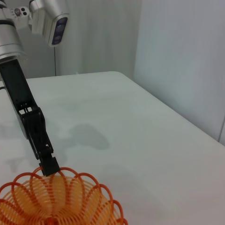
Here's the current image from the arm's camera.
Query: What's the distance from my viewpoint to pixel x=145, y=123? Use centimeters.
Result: 60.5 centimeters
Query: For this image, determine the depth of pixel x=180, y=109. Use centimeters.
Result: 69.4 centimeters
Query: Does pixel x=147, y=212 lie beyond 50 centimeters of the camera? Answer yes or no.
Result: no
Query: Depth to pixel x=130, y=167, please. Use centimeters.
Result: 47.1 centimeters
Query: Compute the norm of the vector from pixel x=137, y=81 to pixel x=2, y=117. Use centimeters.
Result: 42.4 centimeters
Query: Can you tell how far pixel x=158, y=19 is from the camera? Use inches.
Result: 28.5 inches
